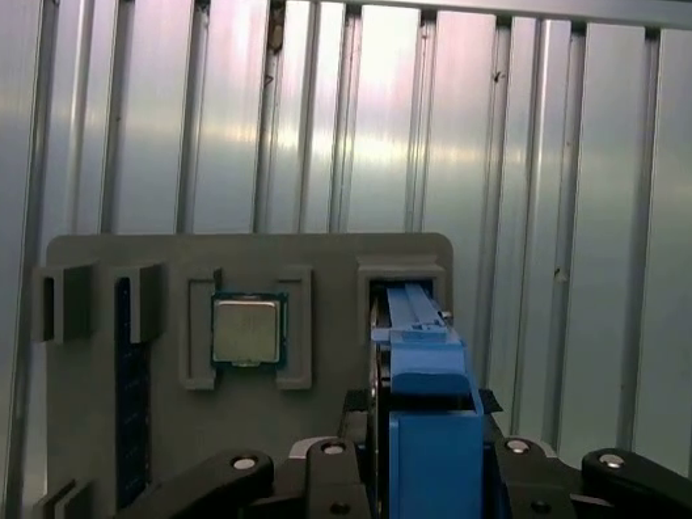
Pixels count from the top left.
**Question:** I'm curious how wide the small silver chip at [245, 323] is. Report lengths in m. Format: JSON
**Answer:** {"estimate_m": 0.032}

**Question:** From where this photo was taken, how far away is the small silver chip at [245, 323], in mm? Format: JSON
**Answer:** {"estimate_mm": 250}

